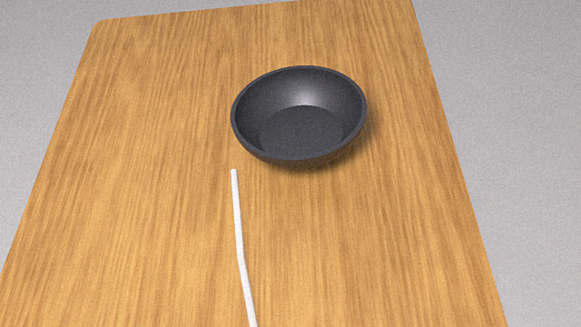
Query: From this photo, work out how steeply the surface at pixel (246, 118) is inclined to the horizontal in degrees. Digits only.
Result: 57
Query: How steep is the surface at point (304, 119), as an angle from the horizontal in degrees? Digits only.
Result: 0
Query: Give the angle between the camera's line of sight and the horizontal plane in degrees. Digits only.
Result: 48
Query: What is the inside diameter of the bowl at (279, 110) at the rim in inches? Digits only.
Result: 3.7
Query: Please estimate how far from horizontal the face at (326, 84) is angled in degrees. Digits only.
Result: 62
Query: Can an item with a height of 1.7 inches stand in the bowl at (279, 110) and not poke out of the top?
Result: nope
